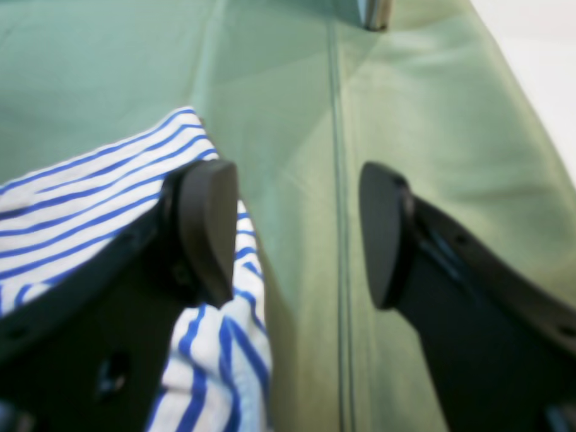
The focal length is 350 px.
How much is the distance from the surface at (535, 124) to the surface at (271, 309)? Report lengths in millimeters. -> ~252 mm
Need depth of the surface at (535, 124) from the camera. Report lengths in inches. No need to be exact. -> ~11 in
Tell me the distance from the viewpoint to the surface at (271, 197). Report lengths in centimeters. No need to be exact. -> ~26 cm
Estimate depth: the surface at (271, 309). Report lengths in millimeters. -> ~216 mm
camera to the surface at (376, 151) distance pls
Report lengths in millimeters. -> ~282 mm
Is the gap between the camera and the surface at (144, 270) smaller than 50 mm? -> no
